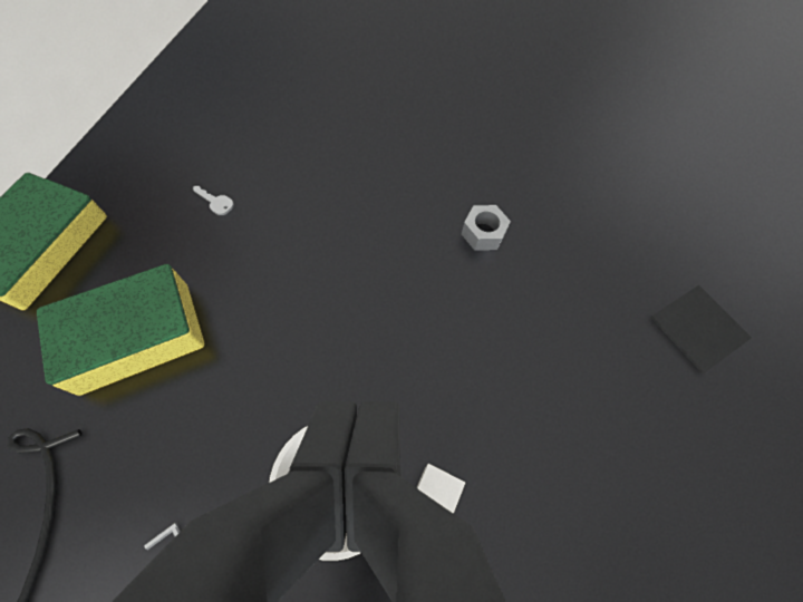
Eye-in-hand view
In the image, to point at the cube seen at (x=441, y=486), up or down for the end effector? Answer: down
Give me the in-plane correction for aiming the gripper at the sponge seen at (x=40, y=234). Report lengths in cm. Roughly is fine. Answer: 31 cm left, 3 cm up
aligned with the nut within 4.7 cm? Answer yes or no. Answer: no
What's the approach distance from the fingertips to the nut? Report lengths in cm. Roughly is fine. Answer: ~34 cm
